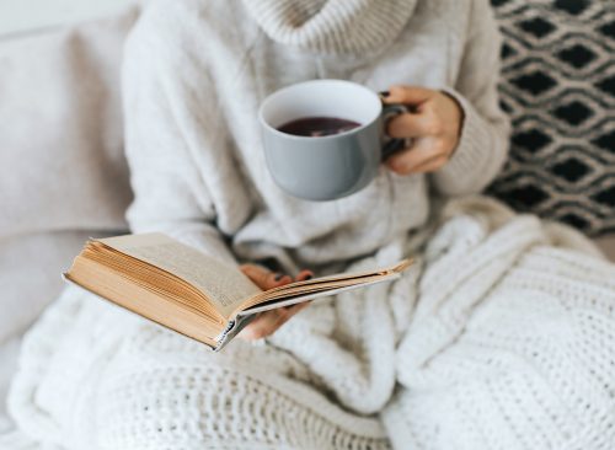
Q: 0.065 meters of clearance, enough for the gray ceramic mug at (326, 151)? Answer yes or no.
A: No.
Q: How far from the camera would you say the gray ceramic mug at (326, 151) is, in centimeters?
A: 79.0
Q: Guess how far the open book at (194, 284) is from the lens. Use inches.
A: 29.0
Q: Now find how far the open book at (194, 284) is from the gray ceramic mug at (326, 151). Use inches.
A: 6.1
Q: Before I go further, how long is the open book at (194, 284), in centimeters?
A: 25.3
